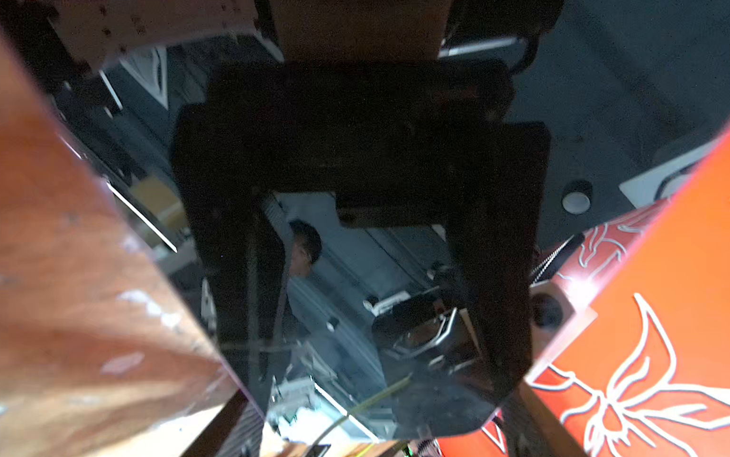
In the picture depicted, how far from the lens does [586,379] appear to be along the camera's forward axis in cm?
50.0

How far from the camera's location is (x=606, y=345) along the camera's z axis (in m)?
0.478

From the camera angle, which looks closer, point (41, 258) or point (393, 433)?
point (41, 258)

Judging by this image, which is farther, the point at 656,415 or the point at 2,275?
the point at 656,415

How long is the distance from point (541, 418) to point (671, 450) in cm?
56.8

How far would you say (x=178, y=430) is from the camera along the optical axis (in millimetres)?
91

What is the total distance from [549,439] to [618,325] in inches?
20.70

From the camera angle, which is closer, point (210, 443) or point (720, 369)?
point (210, 443)

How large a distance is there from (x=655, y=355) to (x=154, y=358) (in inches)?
23.69

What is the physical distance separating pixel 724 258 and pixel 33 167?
60.7cm

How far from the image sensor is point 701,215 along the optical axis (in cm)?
39.5

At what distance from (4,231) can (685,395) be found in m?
0.641

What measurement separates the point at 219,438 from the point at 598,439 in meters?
0.629

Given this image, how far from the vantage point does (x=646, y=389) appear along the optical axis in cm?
44.7

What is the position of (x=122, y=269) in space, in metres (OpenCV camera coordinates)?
(-0.038, 0.006, 0.052)

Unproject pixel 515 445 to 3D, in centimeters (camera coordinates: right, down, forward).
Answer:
(4.1, 5.5, 8.7)

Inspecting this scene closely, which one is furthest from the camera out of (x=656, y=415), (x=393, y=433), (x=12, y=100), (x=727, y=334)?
(x=656, y=415)

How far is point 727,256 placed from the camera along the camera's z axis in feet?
1.261

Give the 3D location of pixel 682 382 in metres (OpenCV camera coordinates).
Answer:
(0.429, 0.194, 0.420)

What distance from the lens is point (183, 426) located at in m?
0.091

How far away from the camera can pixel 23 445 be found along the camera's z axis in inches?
2.49

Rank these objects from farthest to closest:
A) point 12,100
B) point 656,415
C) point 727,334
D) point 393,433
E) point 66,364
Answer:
point 656,415
point 727,334
point 393,433
point 66,364
point 12,100

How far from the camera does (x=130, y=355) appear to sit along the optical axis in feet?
0.211
